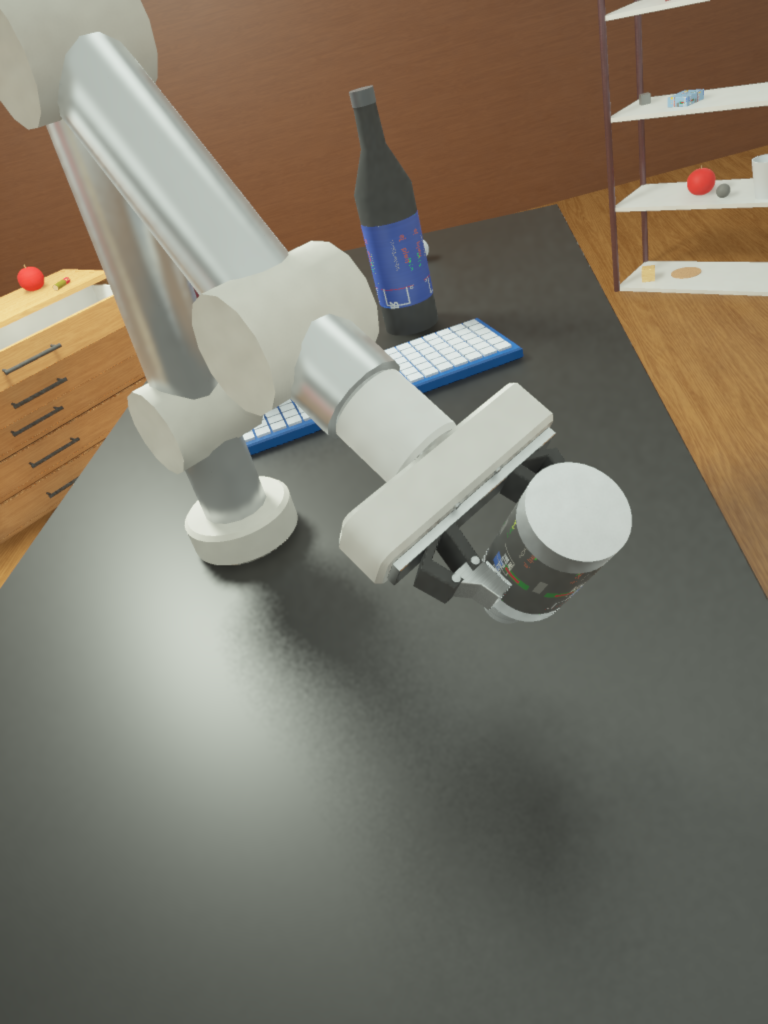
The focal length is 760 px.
<question>How much more depth does the point at (x=190, y=29) have than the point at (x=354, y=757)? Answer in meters. Digits only.</question>
<answer>2.67</answer>
<question>How much more depth does the point at (x=387, y=106) have than the bottle at (x=391, y=226)? Answer in meters. Digits only.</question>
<answer>2.43</answer>
<question>How much more depth does the point at (x=503, y=63) have than the point at (x=63, y=372)? Answer in meters. Digits only.</question>
<answer>1.28</answer>
<question>How much more depth does the point at (x=412, y=311) have than the point at (x=668, y=523)? Answer in meters. Digits only.</question>
<answer>0.42</answer>
<question>Could you work out the distance between the point at (x=412, y=311) and the bottle at (x=391, y=226)? Answer in meters. Digits only.</question>
<answer>0.12</answer>
<question>Judging from the image, how far is the point at (x=503, y=63) from the point at (x=190, y=29)? Answer in meters. Digits only.</question>
<answer>1.35</answer>
